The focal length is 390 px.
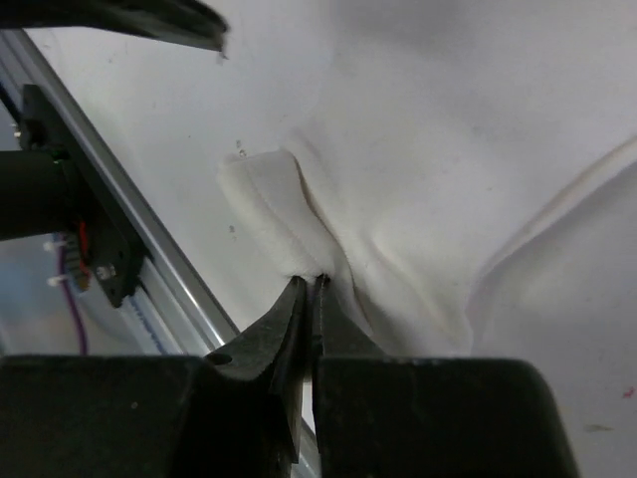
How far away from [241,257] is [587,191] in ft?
0.487

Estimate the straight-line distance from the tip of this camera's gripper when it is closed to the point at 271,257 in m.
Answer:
0.019

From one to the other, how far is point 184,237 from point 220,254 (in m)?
0.034

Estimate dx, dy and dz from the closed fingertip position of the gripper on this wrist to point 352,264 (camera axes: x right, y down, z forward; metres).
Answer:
(0.015, -0.008, 0.002)

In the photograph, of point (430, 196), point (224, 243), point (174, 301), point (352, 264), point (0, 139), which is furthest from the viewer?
point (0, 139)

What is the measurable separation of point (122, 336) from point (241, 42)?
0.822ft

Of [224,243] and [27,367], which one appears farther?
[224,243]

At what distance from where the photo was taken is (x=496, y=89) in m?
0.109

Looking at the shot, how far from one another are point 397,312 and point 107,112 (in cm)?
23.5

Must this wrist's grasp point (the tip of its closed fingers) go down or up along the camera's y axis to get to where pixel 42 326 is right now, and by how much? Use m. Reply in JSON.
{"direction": "down", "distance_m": 0.089}

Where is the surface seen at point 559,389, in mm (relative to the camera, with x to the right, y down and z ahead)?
(68, 45, 113)

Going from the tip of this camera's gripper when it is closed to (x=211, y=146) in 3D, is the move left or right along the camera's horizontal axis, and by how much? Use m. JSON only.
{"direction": "left", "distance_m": 0.052}

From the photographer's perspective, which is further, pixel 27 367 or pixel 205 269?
pixel 205 269

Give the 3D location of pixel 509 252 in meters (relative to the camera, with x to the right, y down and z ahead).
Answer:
(0.054, 0.005, 0.115)

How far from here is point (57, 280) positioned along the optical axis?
0.375 m

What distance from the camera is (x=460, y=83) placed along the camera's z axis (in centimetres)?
11.4

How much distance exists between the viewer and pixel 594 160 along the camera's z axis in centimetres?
9.8

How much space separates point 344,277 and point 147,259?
168 mm

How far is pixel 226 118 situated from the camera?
7.23 inches

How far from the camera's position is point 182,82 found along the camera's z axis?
20.0cm

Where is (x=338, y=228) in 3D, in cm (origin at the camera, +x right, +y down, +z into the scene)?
(0.5, -0.3, 15.1)

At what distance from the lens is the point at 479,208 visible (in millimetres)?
118

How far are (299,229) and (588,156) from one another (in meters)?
0.094

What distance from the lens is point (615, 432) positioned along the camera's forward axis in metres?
0.106

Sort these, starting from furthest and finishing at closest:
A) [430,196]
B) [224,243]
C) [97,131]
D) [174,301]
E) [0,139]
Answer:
[0,139] → [97,131] → [174,301] → [224,243] → [430,196]

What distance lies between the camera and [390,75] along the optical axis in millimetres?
127

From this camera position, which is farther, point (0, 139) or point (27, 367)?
point (0, 139)
